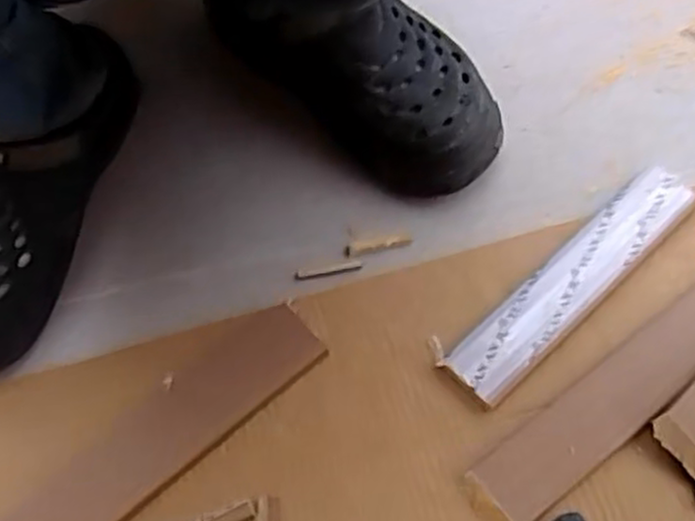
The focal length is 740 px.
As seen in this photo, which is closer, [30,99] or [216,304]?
[30,99]

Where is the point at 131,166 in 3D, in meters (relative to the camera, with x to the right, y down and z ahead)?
(-0.176, -0.076, 0.607)

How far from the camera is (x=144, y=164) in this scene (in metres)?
0.607

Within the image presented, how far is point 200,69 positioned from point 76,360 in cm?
26.9

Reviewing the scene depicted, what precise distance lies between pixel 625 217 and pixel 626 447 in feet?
0.565

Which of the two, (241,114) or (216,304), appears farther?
(241,114)

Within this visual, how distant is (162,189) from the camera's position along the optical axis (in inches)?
23.52

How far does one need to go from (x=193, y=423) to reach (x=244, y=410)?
0.036 m

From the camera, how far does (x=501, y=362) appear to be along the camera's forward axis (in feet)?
1.690

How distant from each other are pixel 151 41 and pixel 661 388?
49.4cm

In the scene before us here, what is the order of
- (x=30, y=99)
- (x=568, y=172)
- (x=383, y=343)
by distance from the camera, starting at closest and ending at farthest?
(x=30, y=99)
(x=383, y=343)
(x=568, y=172)

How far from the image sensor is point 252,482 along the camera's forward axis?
0.493 metres

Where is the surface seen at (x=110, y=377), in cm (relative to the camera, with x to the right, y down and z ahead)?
(-17.2, 8.5, 53.3)

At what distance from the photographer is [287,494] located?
49.1 cm

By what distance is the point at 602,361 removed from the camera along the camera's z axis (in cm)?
52.2

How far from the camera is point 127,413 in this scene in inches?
20.34

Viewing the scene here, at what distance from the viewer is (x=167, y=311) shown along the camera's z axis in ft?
1.823

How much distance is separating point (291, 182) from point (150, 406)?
20.8cm

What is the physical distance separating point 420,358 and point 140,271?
224mm

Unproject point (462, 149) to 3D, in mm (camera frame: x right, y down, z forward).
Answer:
(85, -81, 552)

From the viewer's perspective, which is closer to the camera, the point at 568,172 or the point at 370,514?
the point at 370,514

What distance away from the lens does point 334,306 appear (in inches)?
21.53

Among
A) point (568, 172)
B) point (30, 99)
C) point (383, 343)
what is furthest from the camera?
point (568, 172)
